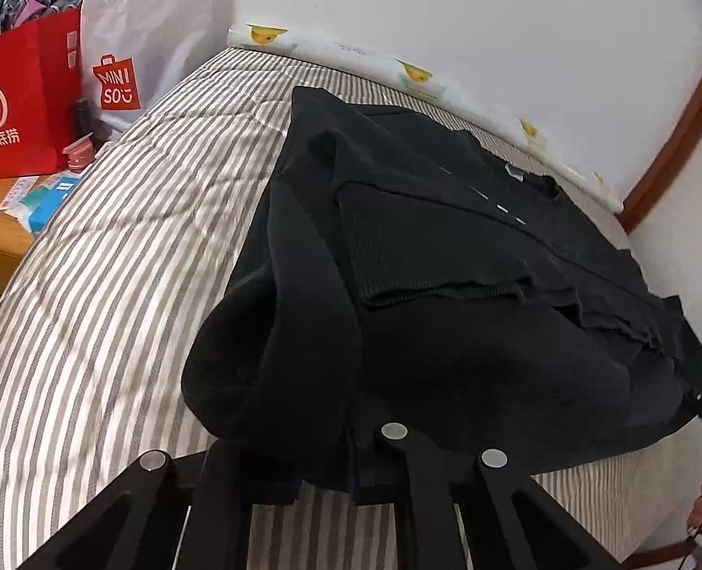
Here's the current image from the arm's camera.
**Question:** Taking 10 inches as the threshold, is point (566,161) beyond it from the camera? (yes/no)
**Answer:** yes

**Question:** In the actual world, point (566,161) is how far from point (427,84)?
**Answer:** Just about 13.5 inches.

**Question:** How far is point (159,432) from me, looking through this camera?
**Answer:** It's about 4.1 inches away.

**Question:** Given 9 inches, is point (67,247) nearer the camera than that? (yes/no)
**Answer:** yes

